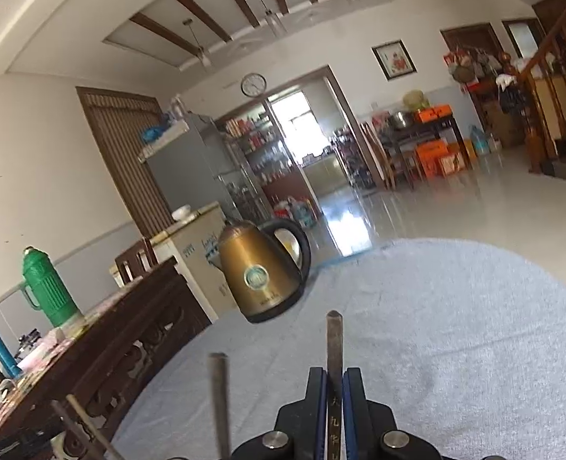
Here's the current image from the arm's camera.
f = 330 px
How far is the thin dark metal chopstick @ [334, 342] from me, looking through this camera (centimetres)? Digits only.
12.8
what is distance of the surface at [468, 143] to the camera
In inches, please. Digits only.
157.0
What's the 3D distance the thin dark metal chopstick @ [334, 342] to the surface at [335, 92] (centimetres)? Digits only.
481.2
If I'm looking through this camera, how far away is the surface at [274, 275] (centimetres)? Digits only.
69.8
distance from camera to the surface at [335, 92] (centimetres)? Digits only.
441.4
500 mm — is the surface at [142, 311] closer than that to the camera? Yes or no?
no
